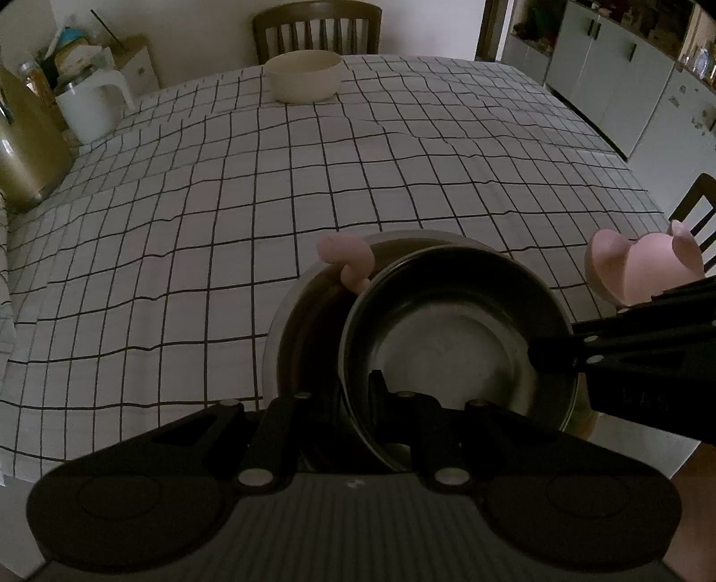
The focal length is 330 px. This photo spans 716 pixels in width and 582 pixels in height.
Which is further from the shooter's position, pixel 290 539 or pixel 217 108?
pixel 217 108

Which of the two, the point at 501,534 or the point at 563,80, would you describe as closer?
the point at 501,534

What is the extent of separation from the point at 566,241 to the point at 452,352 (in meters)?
0.224

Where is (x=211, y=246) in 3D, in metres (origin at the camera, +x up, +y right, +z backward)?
(0.048, -0.132, -0.285)

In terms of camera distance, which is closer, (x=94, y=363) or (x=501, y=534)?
(x=501, y=534)

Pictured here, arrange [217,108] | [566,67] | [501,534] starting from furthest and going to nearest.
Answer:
[566,67]
[217,108]
[501,534]

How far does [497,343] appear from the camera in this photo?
188 millimetres

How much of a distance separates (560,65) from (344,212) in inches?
105.94

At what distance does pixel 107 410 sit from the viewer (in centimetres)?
20.3

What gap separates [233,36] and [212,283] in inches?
45.59

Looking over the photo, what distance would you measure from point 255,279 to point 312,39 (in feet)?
3.826

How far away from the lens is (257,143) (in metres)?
0.366

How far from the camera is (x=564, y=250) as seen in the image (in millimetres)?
296

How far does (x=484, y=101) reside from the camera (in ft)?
1.483

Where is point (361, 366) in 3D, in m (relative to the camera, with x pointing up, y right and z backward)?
(-0.036, 0.003, -0.175)

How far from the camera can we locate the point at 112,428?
19.6 centimetres

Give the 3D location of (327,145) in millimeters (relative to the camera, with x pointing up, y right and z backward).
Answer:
(178, -33, -362)

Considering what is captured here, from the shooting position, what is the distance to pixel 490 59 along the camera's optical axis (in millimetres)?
2409

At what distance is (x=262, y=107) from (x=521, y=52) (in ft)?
9.667

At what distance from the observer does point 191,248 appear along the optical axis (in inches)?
11.13

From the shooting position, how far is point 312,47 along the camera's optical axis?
38.33 inches

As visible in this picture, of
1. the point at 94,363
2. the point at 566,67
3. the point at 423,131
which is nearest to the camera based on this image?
the point at 94,363

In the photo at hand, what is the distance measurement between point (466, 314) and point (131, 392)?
0.826 feet
